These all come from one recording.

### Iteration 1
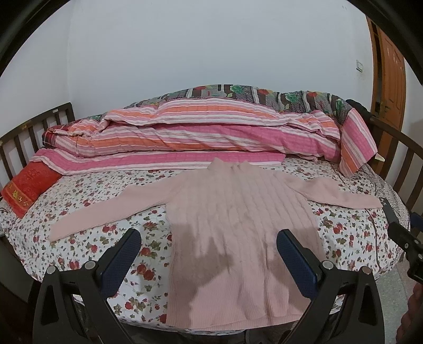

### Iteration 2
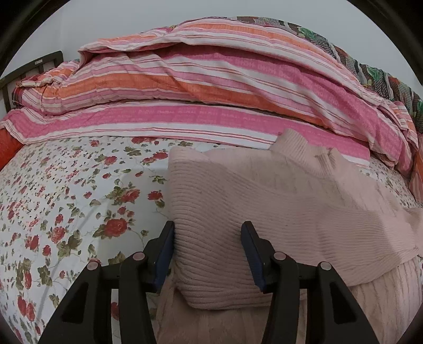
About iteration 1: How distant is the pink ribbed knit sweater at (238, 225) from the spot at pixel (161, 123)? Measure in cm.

46.6 centimeters

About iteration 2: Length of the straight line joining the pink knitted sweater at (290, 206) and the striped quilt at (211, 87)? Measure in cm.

23.5 centimeters

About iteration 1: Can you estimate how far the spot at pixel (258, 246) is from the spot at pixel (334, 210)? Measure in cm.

27.2 centimeters

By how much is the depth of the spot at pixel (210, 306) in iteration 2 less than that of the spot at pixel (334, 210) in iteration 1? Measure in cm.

28.4 centimeters

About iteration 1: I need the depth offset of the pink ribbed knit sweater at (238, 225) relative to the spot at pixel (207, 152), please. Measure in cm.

-29.3 centimeters

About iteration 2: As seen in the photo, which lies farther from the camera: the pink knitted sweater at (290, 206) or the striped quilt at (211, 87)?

the striped quilt

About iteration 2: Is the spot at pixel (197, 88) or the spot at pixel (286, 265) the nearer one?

the spot at pixel (286, 265)

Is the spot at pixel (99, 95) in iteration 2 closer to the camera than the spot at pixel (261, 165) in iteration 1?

yes

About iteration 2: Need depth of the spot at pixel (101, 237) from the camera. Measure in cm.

11.3 centimeters

